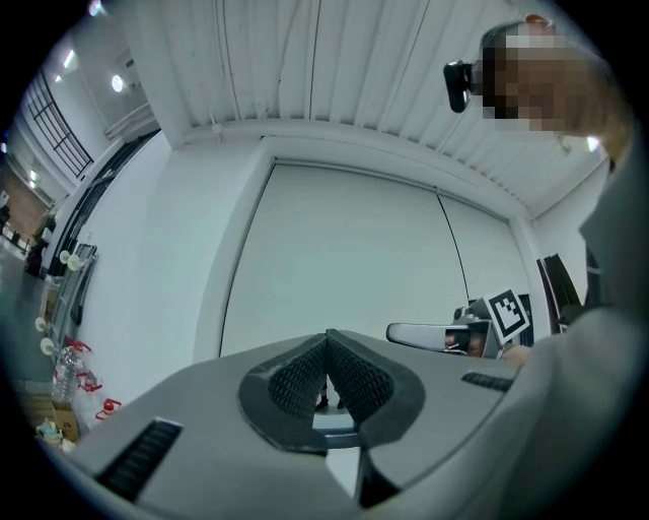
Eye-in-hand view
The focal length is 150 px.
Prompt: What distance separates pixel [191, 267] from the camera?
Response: 0.593 m.

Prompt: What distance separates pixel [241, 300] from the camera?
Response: 0.755 m.

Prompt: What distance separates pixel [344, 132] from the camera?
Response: 1.037 m.

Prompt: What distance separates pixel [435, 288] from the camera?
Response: 0.877 m.

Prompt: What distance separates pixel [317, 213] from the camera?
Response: 1.015 m.

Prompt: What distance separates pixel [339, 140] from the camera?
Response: 1.082 m.

